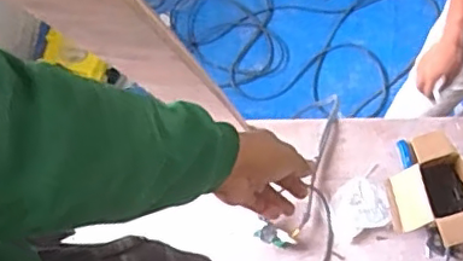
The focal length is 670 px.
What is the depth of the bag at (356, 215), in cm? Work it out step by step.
Opposite edges: (349, 180), (348, 245)
True span ≈ 13.5 cm
Span in pixels = √((349 − 348)² + (245 − 180)²) = 65 px
Depth = focal length × true span / span in pixels = 670 × 13.5 / 65 = 139.2 cm
